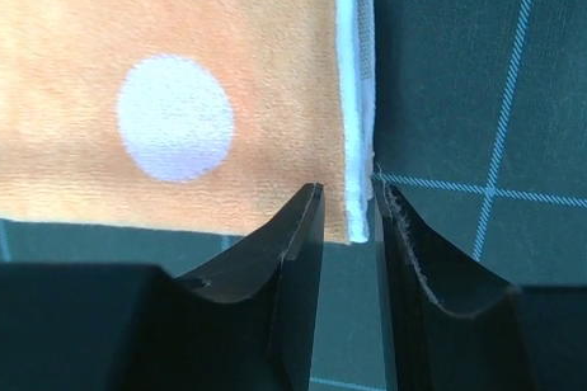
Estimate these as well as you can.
**Question:** How far do I need to slide sideways to line up with the towel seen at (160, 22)?
(a) 6 centimetres to the right (b) 6 centimetres to the left
**Answer:** (b)

**Question:** Would a 9.7 centimetres advance of the TCP along its approach vector fall short of the towel?
(a) No (b) Yes
**Answer:** (a)

